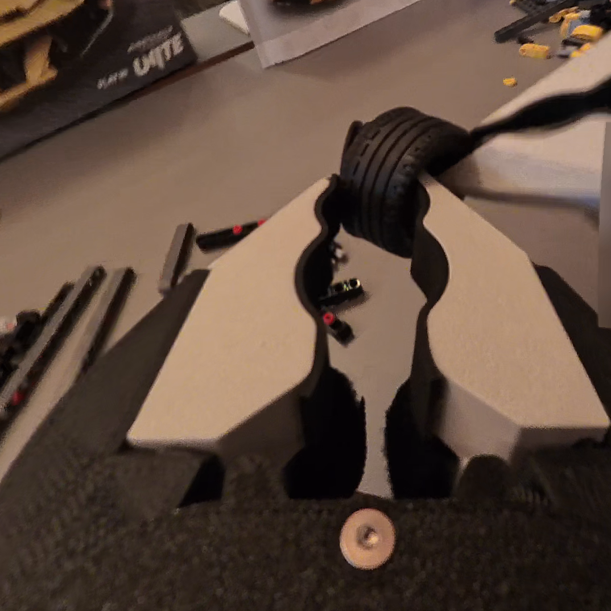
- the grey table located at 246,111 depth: 15.4 inches
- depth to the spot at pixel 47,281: 13.0 inches
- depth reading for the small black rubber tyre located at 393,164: 4.6 inches
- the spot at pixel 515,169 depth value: 4.5 inches
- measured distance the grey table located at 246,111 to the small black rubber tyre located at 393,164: 12.4 inches
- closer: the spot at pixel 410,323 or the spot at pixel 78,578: the spot at pixel 78,578
